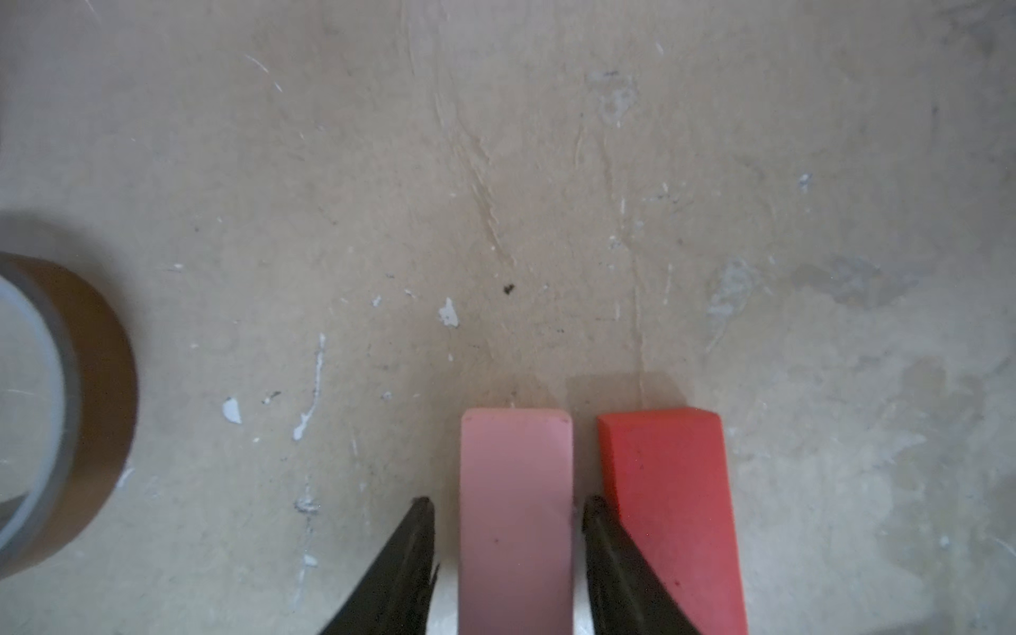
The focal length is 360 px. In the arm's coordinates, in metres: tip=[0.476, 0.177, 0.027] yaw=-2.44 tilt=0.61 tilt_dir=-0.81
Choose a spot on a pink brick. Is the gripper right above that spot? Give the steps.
Pink brick: at (515, 467)
Going straight down, the gripper lands at: (503, 520)
Gap right in the image ≈ 0.002 m
Gap up in the image ≈ 0.015 m
Image right, in the arm's axes = (cos(yaw), sin(yaw)) = (cos(-2.44), sin(-2.44)) = (-0.764, -0.645)
Image up, in the arm's axes = (-sin(yaw), cos(yaw)) = (0.645, -0.764)
Move = gap right × image right + gap up × image up = 0.002 × (-0.764, -0.645) + 0.015 × (0.645, -0.764) = (0.008, -0.013) m
New position = tip + move = (0.476, 0.177) + (0.008, -0.013) = (0.484, 0.164) m
Length of the move = √(0.008² + (-0.013)²) = 0.015 m
Lined up (within 0.02 m)? 0.015 < 0.02, so yes
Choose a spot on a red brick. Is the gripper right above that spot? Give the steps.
Red brick: at (670, 495)
Going straight down, the gripper lands at: (503, 520)
Gap right in the image ≈ 0.041 m
Gap up in the image ≈ 0.008 m
Image right, in the arm's axes = (cos(yaw), sin(yaw)) = (cos(-2.44), sin(-2.44)) = (-0.764, -0.645)
Image up, in the arm's axes = (-sin(yaw), cos(yaw)) = (0.645, -0.764)
Move = gap right × image right + gap up × image up = 0.041 × (-0.764, -0.645) + 0.008 × (0.645, -0.764) = (-0.026, -0.033) m
New position = tip + move = (0.476, 0.177) + (-0.026, -0.033) = (0.450, 0.144) m
Length of the move = √((-0.026)² + (-0.033)²) = 0.042 m
Lined up (within 0.02 m)? 0.042 ≥ 0.02, so no
